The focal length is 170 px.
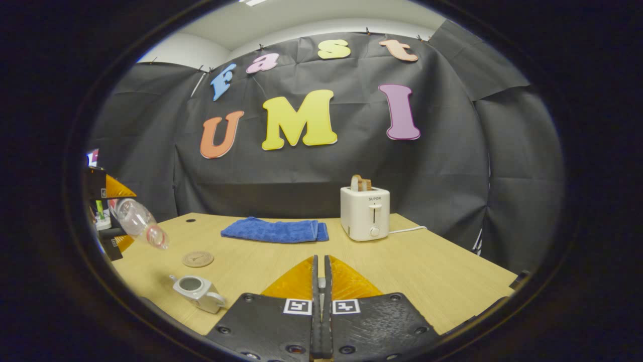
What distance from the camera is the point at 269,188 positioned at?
0.774 m

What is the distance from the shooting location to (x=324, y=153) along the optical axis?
69.6cm

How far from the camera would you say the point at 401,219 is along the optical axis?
0.641m

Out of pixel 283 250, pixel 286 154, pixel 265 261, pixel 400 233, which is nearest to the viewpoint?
pixel 265 261

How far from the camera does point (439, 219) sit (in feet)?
2.010

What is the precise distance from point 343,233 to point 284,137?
0.556 meters

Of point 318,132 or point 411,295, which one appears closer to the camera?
point 411,295

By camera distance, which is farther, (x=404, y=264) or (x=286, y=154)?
(x=286, y=154)

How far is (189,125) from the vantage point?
2.618 ft

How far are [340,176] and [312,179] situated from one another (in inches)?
4.80

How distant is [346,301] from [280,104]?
89.3 cm

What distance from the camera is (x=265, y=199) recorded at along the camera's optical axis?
2.606 feet

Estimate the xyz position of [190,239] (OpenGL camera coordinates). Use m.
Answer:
(-0.484, -0.182, -0.454)

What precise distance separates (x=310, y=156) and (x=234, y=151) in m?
0.439

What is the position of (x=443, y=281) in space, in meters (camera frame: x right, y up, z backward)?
(0.237, -0.184, -0.205)

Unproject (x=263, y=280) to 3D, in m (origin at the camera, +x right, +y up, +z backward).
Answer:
(-0.116, -0.197, -0.284)

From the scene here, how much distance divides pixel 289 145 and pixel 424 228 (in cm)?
69.4

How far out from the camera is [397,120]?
0.572m

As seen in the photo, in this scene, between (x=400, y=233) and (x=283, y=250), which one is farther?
(x=400, y=233)

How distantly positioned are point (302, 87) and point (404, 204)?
0.814 meters

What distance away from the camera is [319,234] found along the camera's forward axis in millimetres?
531

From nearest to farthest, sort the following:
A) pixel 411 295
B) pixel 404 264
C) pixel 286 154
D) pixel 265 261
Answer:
pixel 411 295
pixel 404 264
pixel 265 261
pixel 286 154

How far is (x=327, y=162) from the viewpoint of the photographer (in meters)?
0.698
